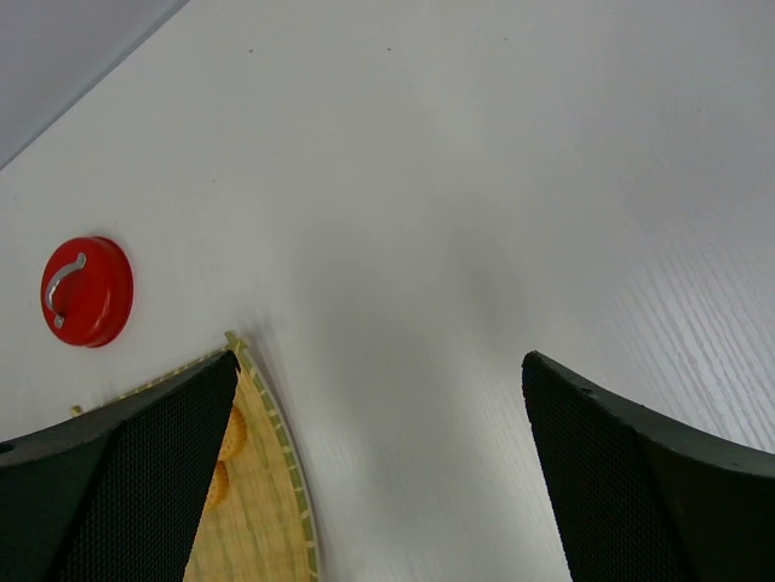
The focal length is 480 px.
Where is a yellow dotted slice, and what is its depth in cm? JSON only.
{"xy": [235, 435], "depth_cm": 37.3}
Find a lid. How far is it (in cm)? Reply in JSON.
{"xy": [87, 275], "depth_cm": 44.0}
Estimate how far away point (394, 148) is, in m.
0.35
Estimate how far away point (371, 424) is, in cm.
34.6
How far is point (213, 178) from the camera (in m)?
0.42
